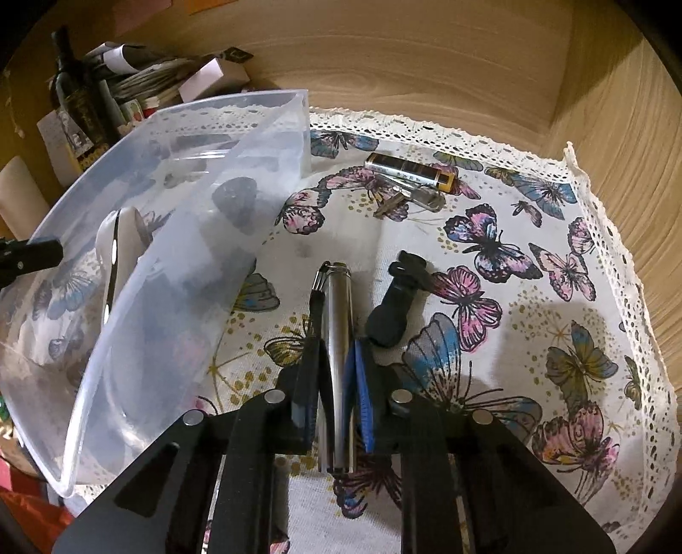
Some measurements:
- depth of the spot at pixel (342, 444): 8.7 cm
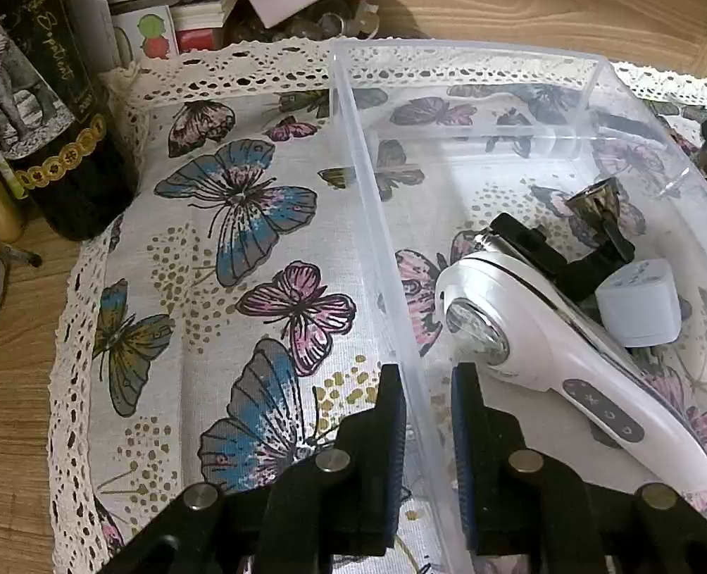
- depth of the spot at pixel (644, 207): 22.7 cm
